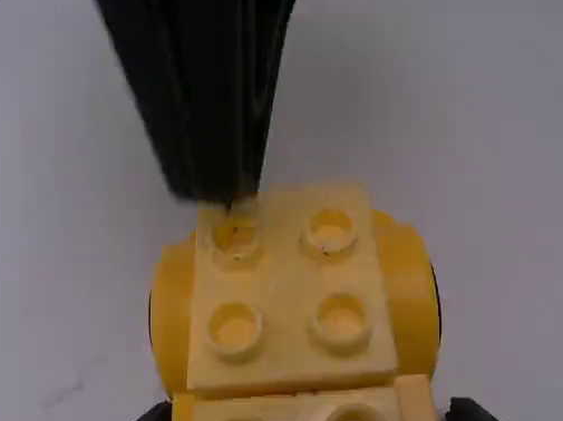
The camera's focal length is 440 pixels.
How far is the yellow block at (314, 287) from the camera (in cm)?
7.1
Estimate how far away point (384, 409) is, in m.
0.06
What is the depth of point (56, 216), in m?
0.14
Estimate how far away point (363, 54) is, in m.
0.17
